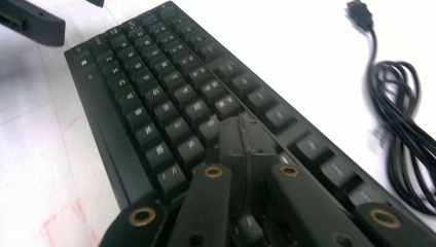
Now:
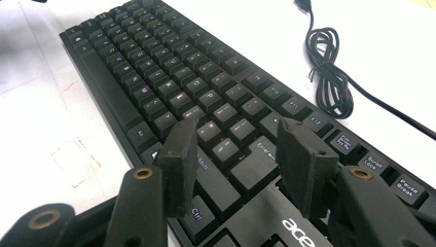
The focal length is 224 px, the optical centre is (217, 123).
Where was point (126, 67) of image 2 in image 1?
[139, 110]
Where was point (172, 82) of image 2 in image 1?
[195, 141]
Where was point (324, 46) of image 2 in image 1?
[395, 87]
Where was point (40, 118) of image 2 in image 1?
[36, 167]
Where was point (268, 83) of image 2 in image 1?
[327, 156]
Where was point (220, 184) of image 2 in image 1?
out of view
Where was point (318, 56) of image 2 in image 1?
[387, 103]
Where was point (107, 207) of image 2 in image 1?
on the gripper
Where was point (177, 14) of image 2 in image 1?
[203, 34]
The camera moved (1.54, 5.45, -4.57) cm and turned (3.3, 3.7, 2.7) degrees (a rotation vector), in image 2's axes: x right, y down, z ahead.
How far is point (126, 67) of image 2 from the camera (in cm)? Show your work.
Same point in image 1: (139, 110)
Lens distortion: small
With the camera's turn undone = (139, 110) rotated by (-3.3, -3.7, -2.7) degrees = (122, 127)
Disparity in y = 127 − 67 = 60 px
Pixels from centre = 127 − 123 = 4 px
Depth = (focal length × move down − pixels from centre × move ahead) / disparity = (224 × 5.45 − 4 × (-4.57)) / 60 = (1220.8 − (-18.28)) / 60 = 1239.08 / 60 = 20.7 cm
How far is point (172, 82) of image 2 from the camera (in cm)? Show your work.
Same point in image 1: (195, 141)
Lens distortion: small
With the camera's turn undone = (195, 141) rotated by (-3.3, -3.7, -2.7) degrees = (181, 156)
Disparity in y = 156 − 82 = 74 px
Pixels from centre = 156 − 123 = 33 px
Depth = (focal length × move down − pixels from centre × move ahead) / disparity = (224 × 5.45 − 33 × (-4.57)) / 74 = (1220.8 − (-150.81)) / 74 = 1371.61 / 74 = 18.5 cm
